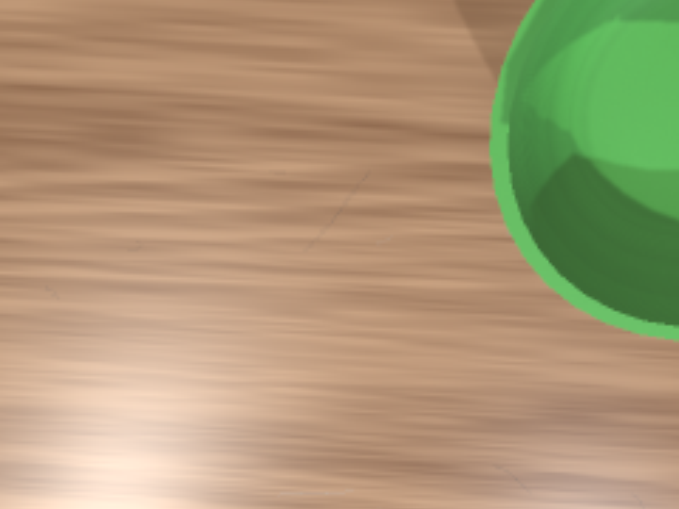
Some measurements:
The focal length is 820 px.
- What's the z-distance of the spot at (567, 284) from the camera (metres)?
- Approximately 0.148m.
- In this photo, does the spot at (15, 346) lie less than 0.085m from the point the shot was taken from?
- No.
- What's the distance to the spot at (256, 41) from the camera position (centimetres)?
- Approximately 15.3cm.
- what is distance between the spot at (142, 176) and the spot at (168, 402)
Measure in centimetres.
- Approximately 5.5cm.
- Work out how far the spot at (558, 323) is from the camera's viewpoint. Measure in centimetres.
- Approximately 17.3cm.
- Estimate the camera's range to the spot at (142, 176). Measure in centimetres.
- Approximately 16.7cm.
